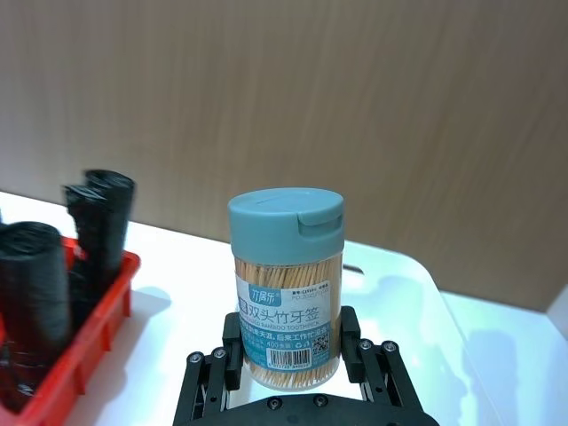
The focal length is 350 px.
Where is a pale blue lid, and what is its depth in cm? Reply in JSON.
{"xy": [280, 225], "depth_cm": 11.5}
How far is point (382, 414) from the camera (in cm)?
10.2
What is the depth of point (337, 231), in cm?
12.4
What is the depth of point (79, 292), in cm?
33.0
